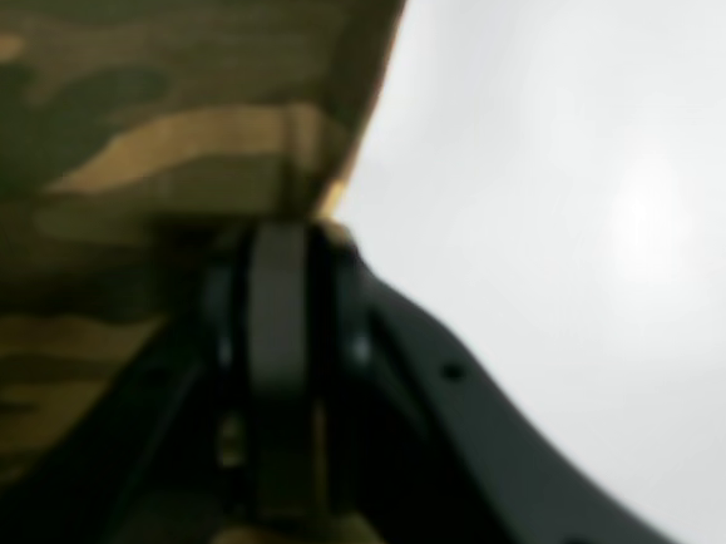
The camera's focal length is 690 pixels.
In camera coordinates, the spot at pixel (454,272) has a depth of 0.119 meters.
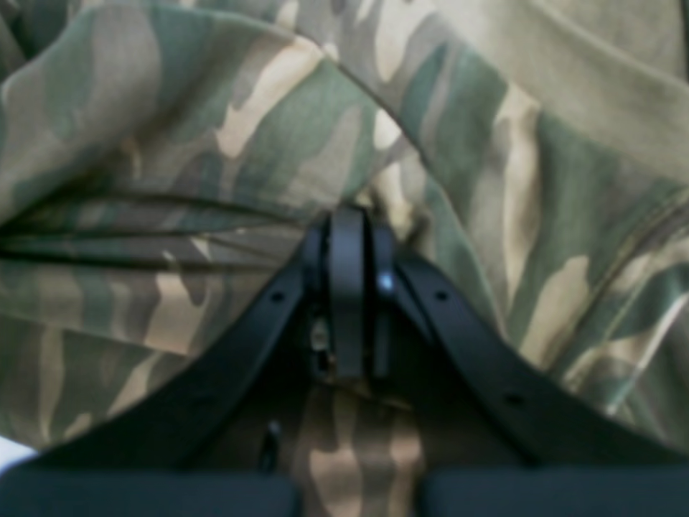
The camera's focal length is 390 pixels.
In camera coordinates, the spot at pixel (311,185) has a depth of 0.111 meters.
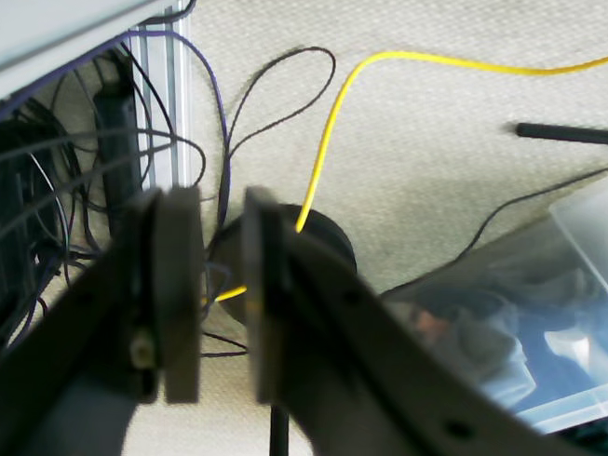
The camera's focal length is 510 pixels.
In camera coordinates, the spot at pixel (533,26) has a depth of 0.622 meters.
